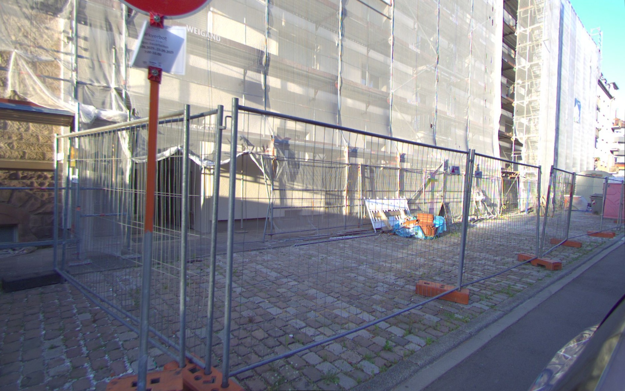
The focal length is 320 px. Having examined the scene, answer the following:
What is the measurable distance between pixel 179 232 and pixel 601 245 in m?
11.5

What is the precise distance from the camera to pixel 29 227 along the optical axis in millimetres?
6328

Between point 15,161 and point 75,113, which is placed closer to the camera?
point 75,113

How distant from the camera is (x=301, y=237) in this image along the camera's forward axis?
8.16 m

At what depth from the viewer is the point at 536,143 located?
18.3m

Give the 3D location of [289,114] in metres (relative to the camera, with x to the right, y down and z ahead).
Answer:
(-0.14, -0.55, 2.39)

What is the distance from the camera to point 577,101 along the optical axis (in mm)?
28356

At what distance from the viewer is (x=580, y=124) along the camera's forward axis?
29440mm

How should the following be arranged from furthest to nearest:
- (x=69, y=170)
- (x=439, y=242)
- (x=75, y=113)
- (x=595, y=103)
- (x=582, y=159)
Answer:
(x=595, y=103), (x=582, y=159), (x=439, y=242), (x=75, y=113), (x=69, y=170)

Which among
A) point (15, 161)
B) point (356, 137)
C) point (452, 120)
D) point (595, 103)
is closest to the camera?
point (15, 161)

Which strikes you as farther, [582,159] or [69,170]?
[582,159]

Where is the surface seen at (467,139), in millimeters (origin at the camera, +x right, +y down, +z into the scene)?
(7325, -2309, 14866)

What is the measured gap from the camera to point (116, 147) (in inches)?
125

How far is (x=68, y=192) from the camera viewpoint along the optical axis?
4213mm

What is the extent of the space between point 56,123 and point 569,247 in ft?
39.8

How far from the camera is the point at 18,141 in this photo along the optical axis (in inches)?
246

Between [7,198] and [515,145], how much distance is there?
26683 millimetres

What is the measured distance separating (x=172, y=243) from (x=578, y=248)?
32.6 ft

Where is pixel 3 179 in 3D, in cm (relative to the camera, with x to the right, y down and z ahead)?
(-571, -22, 606)

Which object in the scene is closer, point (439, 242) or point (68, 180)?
point (68, 180)

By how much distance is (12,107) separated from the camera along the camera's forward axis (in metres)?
4.81

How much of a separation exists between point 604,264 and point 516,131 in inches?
753

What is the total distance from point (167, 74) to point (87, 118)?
15.9 feet
